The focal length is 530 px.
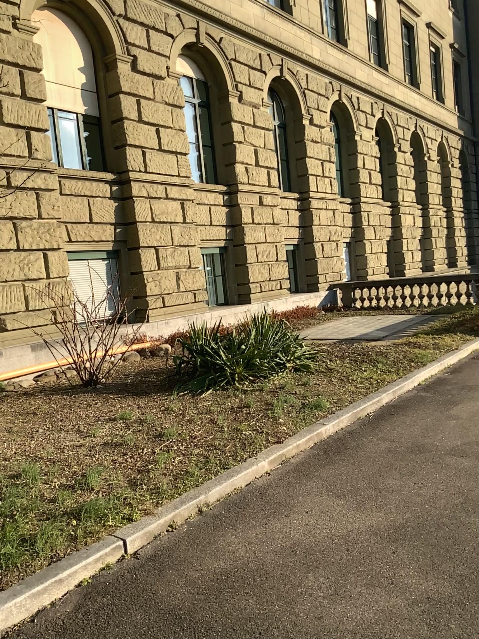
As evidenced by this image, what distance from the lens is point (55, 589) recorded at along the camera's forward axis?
8.91 ft

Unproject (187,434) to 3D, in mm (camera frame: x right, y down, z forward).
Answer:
(-464, 1101, 4789)

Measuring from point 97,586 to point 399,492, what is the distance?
2022 mm

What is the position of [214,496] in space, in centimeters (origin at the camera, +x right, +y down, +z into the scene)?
(-17, 129, 372)

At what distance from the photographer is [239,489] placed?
152 inches

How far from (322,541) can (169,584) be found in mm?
890

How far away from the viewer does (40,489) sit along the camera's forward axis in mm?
3691

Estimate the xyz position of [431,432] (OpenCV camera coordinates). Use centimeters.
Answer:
(174, 107, 476)

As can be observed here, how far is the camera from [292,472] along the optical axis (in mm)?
4125

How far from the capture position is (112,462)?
13.9 ft

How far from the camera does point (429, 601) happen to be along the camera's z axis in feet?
8.07

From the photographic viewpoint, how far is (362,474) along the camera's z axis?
156 inches

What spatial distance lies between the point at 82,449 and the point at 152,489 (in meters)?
1.06

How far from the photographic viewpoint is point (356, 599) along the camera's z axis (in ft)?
8.28

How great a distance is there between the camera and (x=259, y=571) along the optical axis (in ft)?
9.22
